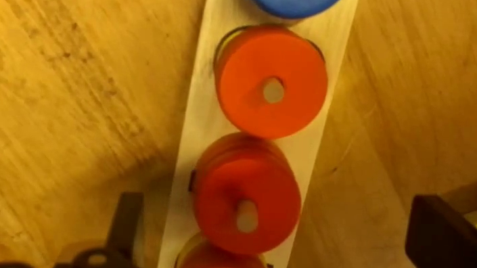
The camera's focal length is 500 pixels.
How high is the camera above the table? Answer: 19.5 cm
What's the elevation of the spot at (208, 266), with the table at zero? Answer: 4.0 cm
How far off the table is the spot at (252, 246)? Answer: 4.2 cm
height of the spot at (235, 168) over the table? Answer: 4.1 cm
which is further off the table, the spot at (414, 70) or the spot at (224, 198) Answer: The spot at (224, 198)
